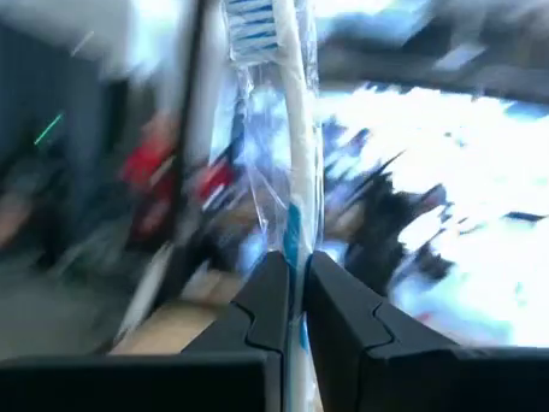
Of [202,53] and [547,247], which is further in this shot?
[547,247]

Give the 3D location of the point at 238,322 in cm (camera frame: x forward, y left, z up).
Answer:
(6.7, 0.6, -2.0)

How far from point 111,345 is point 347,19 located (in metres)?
3.82

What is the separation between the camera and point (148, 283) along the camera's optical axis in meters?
0.67

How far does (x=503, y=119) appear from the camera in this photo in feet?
11.98

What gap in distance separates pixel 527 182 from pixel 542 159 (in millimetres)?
245

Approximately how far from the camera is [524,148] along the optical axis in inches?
143.15

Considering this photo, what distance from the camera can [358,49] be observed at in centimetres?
372.0

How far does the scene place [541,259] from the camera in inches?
142.50

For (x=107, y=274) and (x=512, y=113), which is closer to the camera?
(x=107, y=274)

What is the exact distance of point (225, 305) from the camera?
0.71m

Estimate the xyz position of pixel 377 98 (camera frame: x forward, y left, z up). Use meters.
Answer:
(3.727, -0.971, 1.021)

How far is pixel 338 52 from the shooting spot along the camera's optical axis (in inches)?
147.04

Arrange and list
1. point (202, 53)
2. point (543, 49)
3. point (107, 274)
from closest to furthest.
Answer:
point (202, 53) < point (107, 274) < point (543, 49)

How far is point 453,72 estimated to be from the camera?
144.36 inches

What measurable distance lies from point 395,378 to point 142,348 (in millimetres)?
575

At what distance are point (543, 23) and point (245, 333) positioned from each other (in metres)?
4.56
